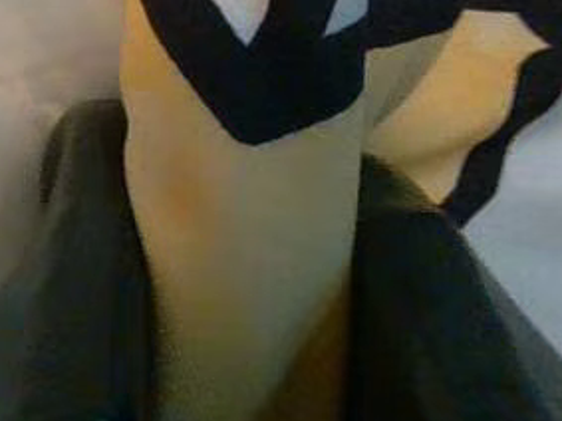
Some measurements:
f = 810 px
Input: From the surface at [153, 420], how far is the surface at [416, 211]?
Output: 2.9 centimeters
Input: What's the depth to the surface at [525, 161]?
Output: 10.9 centimeters
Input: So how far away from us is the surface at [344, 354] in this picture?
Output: 7.2 centimeters
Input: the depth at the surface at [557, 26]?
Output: 10.2 centimeters
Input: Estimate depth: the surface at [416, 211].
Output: 7.4 centimeters
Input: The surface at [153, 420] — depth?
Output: 7.1 centimeters
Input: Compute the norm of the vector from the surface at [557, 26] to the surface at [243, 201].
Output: 5.7 centimeters
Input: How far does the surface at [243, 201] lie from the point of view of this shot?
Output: 6.4 centimeters
